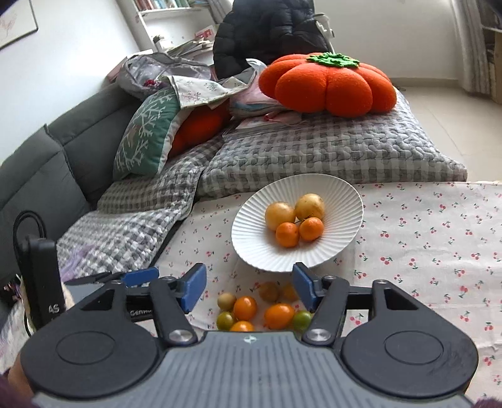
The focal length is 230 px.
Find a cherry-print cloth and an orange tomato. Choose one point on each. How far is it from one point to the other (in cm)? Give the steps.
Cherry-print cloth: pixel (433, 238), depth ≈ 26.8 cm
Orange tomato: pixel (244, 306), depth ≈ 29.4 cm
Difference in the image plane ≈ 29.4 cm
Depth difference = 29.4 − 26.8 = 2.6 cm
Total distance = √(difference in the image plane² + depth difference²) = √(29.4² + 2.6²) = 29.5 cm
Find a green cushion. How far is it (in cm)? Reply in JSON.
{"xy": [147, 139], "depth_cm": 59.1}
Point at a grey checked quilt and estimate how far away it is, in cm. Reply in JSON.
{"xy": [387, 147], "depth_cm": 37.0}
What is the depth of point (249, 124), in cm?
62.3
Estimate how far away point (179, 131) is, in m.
0.676
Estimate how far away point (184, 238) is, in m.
0.493
